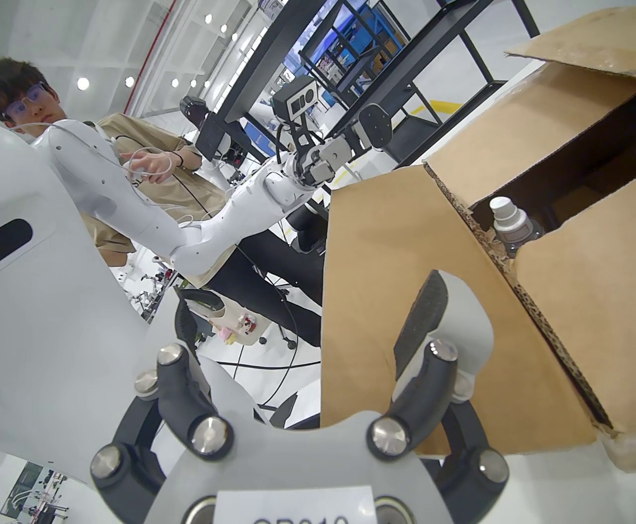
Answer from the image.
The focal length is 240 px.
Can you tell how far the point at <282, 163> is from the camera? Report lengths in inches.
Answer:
18.7 inches.
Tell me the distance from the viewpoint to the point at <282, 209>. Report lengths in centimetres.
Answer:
53.8 centimetres.
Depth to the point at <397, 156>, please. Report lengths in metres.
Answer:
1.861 metres.
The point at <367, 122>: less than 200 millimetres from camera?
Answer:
Nope.
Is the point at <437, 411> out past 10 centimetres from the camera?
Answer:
Nope.
